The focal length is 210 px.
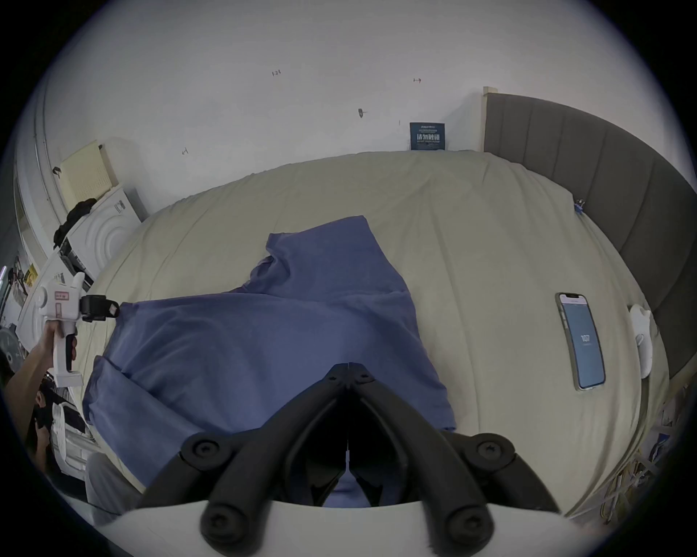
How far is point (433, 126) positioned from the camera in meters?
0.755

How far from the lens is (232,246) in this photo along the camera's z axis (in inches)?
15.14

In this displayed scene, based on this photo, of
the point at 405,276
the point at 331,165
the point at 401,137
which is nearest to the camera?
the point at 405,276

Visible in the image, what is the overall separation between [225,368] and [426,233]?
13.67 inches

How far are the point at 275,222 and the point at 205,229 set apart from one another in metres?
0.253

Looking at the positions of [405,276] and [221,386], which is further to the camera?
[405,276]

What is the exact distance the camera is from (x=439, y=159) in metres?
0.607

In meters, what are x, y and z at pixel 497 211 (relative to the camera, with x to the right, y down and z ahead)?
(0.303, -0.137, 0.337)

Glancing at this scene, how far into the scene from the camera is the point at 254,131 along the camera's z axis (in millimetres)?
773

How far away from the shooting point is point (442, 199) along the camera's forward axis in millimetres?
389

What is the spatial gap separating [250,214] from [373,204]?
0.312 meters

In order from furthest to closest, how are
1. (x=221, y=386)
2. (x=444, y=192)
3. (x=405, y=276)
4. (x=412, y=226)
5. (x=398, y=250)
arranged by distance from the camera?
(x=444, y=192) → (x=412, y=226) → (x=398, y=250) → (x=405, y=276) → (x=221, y=386)

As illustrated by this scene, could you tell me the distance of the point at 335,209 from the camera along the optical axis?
0.414 meters

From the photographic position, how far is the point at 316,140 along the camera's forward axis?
2.740 ft

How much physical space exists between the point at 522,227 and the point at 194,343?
0.575 metres

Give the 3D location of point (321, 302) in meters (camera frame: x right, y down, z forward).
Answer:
(-0.032, 0.028, 0.239)

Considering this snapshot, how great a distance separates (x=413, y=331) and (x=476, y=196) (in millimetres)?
378

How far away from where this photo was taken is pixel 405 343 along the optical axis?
18.8 centimetres

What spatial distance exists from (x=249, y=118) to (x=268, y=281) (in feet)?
3.172

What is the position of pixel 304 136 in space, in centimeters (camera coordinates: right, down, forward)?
(-21.3, -67.7, 81.8)

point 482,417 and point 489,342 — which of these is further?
point 489,342

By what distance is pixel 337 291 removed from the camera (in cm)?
24.9

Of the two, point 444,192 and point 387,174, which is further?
point 387,174
